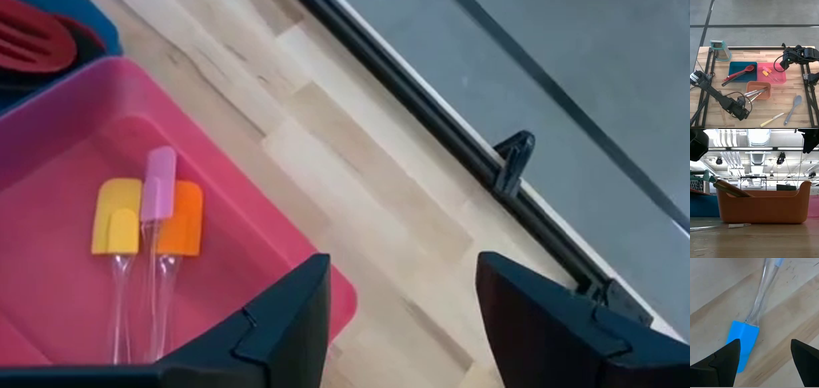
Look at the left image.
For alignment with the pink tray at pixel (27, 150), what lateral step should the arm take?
Roughly 26.0 centimeters left.

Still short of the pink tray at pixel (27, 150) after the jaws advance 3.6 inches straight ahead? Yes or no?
Yes

